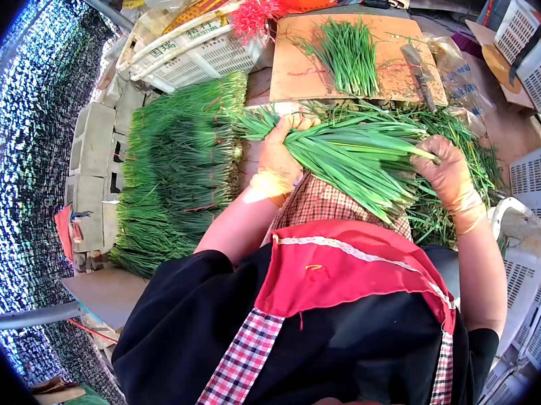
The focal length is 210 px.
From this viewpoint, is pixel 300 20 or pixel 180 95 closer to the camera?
pixel 300 20

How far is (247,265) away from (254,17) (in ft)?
2.191

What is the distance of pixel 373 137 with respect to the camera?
0.257m

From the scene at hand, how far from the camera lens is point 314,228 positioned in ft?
0.758

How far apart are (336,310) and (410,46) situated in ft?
2.561

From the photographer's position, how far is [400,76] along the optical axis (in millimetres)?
445

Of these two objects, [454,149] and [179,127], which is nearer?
[454,149]

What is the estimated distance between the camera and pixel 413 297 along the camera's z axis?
6.56 inches

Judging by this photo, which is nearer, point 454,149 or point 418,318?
point 418,318

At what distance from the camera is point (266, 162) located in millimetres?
323

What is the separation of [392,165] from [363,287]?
244 mm

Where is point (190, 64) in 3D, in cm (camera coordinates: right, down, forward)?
(-35.8, -59.6, 71.3)

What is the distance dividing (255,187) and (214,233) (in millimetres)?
97

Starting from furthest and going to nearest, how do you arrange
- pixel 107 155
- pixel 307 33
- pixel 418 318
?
pixel 107 155 → pixel 307 33 → pixel 418 318

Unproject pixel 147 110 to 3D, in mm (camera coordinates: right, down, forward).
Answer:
(-722, -522, 963)

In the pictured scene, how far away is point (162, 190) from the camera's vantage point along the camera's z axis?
927 millimetres

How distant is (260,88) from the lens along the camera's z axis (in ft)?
2.800

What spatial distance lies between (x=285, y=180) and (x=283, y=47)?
1.802ft

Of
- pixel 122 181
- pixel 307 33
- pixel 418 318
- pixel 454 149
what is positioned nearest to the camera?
pixel 418 318

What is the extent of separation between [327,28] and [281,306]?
77.1 centimetres

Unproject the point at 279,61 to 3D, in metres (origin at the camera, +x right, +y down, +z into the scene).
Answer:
(0.026, -0.469, 0.573)

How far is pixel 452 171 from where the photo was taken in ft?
0.615

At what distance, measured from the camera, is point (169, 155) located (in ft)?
2.937
